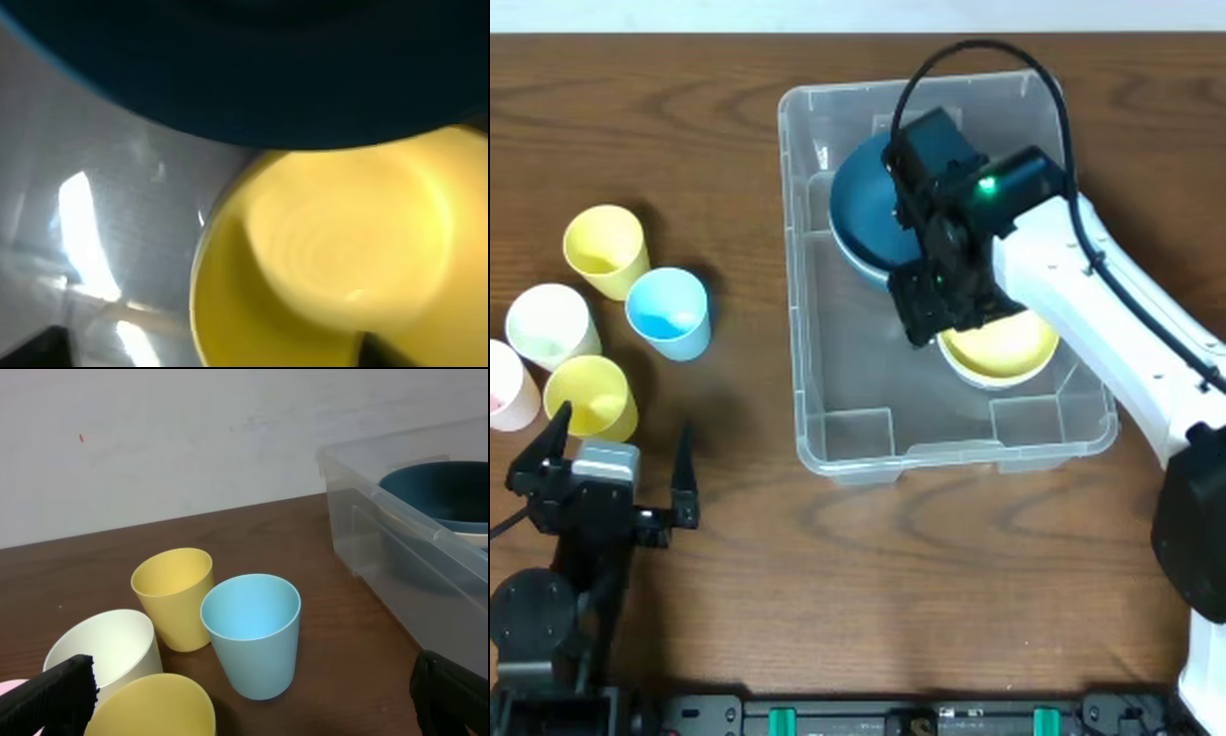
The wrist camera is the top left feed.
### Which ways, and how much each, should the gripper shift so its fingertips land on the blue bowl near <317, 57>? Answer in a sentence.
The arm brings its fingertips to the blue bowl near <317, 57> by translating the gripper 0.036 m to the right, 0.060 m up and 0.076 m forward.

